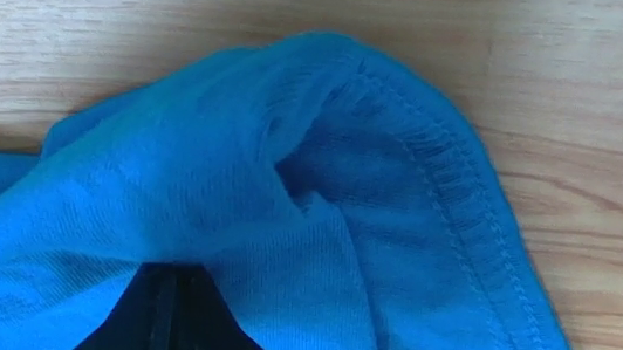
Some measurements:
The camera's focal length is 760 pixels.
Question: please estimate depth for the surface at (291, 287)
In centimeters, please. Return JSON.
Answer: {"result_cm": 13.3}

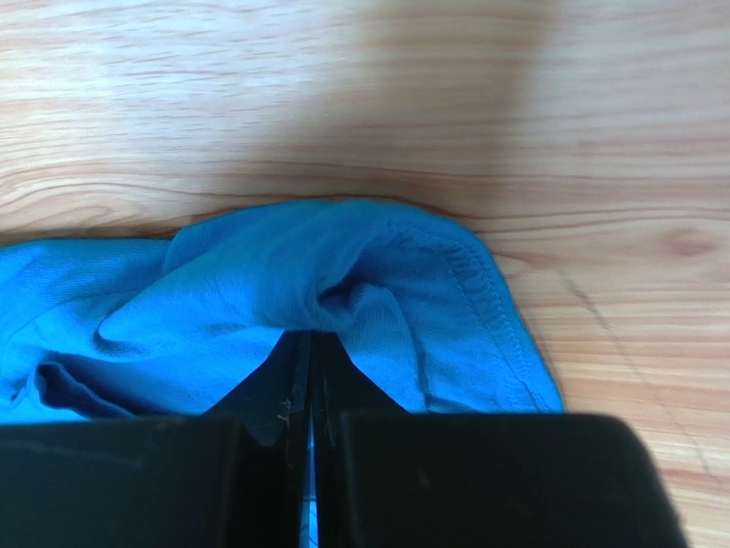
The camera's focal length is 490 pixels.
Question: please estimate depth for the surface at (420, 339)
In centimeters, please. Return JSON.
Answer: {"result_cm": 13.6}

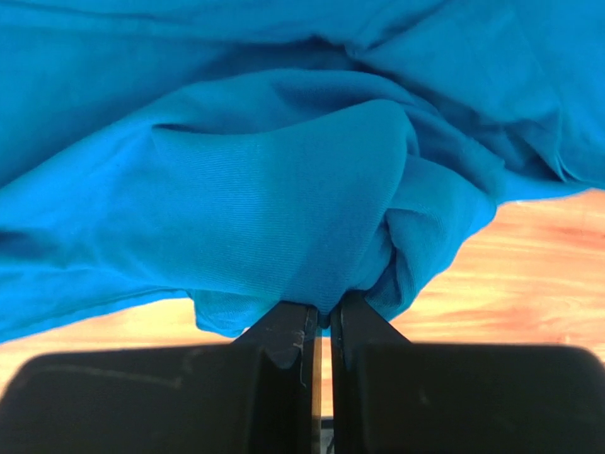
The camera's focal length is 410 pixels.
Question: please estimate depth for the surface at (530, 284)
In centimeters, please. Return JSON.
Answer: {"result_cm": 31.9}

